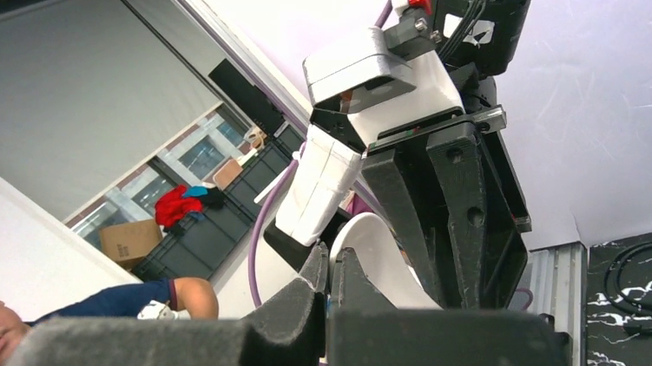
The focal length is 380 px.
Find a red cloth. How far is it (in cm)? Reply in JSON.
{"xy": [173, 205], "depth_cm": 220.6}
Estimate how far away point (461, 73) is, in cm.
22.9
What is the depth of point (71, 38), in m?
2.405
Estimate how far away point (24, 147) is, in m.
2.073
